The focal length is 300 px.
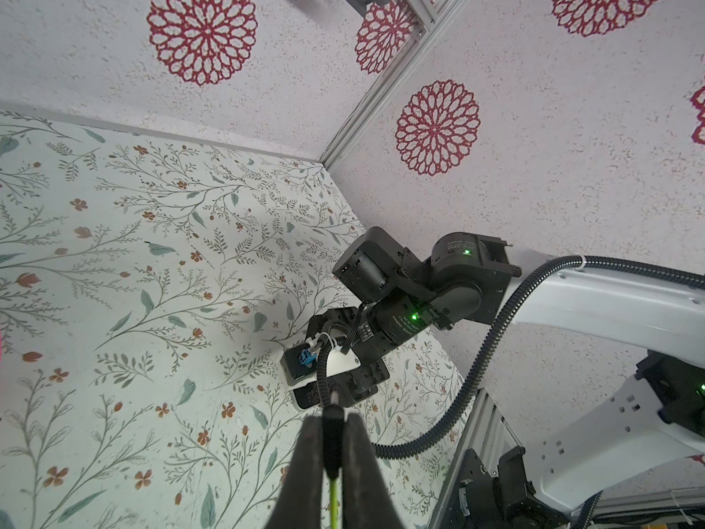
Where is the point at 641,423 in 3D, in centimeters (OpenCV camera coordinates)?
(29.9, 15.4, 32.1)

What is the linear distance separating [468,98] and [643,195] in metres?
0.389

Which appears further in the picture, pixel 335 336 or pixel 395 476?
pixel 395 476

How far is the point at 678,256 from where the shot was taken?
557mm

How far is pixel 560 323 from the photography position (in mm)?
284

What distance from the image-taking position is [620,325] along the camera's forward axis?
27.4 centimetres

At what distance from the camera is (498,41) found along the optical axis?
25.89 inches

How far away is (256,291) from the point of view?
43.6 centimetres

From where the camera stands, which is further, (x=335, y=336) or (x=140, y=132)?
(x=140, y=132)

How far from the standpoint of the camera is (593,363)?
2.078ft

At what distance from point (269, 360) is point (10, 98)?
44.3cm

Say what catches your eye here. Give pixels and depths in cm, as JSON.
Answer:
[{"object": "plug", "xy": [332, 428], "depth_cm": 8.6}]

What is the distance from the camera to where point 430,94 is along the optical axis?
29.57 inches

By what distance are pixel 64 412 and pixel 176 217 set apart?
24.9cm

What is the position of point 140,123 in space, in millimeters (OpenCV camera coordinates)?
(-349, -217, 469)

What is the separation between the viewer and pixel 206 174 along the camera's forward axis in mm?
497

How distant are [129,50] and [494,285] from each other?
21.49 inches

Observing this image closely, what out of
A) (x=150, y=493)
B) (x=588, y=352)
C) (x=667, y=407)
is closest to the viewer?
(x=150, y=493)
